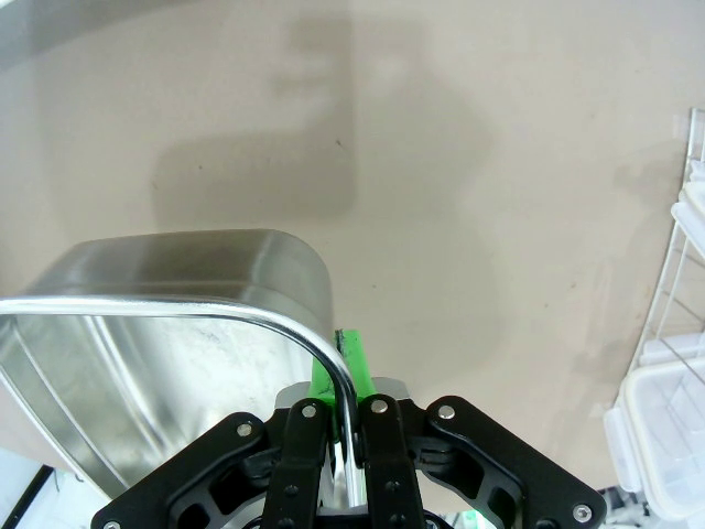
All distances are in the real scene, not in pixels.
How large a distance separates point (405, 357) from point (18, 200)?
0.35m

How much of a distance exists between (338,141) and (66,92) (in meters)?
0.20

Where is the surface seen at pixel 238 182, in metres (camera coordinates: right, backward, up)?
(-0.072, -0.244, 0.057)

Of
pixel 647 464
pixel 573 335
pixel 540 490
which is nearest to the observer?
pixel 540 490

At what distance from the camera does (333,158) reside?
0.24 meters

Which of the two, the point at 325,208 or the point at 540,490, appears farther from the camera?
the point at 325,208

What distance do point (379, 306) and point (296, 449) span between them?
193mm

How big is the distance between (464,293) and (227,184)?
0.18 meters

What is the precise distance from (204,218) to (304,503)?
218 mm

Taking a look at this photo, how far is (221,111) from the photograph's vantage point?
0.737ft

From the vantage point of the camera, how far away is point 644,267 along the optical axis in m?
0.26

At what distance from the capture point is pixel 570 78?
8.15 inches

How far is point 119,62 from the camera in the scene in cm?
20.8

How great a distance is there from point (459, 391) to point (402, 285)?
4.38 inches

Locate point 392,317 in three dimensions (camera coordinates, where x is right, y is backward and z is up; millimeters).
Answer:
(29, -283, -32)

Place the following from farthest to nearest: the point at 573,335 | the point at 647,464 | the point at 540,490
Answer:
the point at 573,335, the point at 647,464, the point at 540,490

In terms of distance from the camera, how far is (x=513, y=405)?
0.32m

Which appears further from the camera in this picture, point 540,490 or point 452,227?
point 452,227

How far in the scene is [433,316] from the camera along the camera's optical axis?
0.28m

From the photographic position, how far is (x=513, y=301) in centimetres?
27.4

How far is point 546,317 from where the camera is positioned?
0.28m

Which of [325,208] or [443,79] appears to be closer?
[443,79]

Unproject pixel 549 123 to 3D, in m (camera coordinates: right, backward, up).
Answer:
(0.125, -0.221, 0.094)
